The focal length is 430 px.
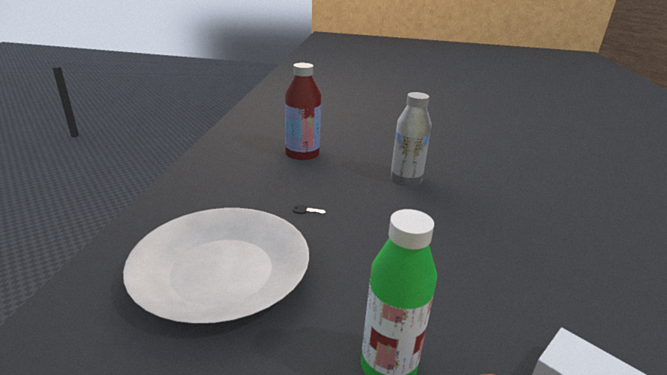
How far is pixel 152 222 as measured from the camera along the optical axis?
21.08 inches

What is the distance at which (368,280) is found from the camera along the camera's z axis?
46.0 cm

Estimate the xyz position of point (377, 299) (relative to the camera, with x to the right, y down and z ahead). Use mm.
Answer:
(32, 82, 315)

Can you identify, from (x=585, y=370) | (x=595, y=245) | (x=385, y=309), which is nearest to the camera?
(x=385, y=309)

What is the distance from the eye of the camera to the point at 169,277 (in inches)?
17.49

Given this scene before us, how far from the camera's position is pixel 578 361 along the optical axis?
346 mm

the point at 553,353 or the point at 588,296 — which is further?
the point at 588,296

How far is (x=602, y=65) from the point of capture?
1464mm

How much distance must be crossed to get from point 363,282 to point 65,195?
223.6 cm

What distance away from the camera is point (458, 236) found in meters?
0.54

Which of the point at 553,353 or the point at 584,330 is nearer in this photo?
the point at 553,353

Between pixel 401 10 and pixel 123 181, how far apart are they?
1700 mm

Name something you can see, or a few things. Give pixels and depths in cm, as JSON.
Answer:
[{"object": "bottle", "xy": [412, 141], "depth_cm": 61.1}, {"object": "plate", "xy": [216, 265], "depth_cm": 46.4}]

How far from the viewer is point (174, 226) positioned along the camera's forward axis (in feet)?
1.63

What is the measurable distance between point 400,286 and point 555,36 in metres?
1.72

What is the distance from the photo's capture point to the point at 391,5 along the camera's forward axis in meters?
1.69

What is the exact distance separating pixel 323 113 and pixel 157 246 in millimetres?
524

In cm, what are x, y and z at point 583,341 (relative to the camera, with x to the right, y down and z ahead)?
(21.2, 13.1, 36.4)
